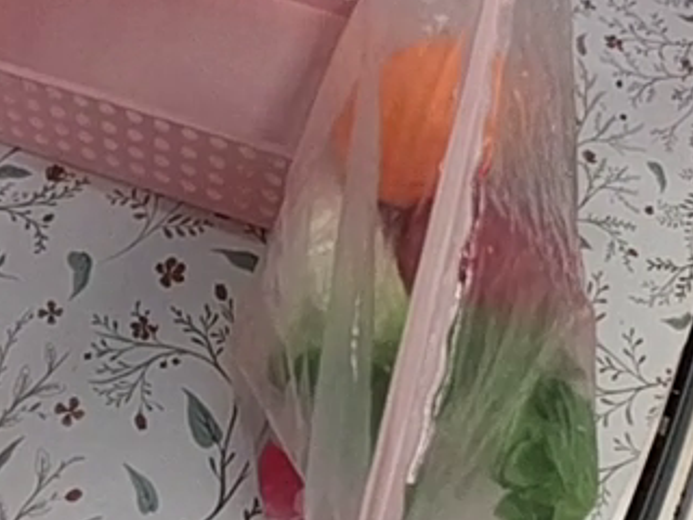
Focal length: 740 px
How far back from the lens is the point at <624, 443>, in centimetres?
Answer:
Maybe 39.8 cm.
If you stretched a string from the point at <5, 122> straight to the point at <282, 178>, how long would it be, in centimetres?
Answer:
I'd say 16.5 cm.
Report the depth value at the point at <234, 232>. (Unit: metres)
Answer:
I'd estimate 0.410 m.
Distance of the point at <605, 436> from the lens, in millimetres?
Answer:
Maybe 397 mm.
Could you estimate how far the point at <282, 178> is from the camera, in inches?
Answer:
The point at <282, 178> sits about 13.6 in away.
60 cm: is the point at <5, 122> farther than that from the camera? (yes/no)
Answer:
no
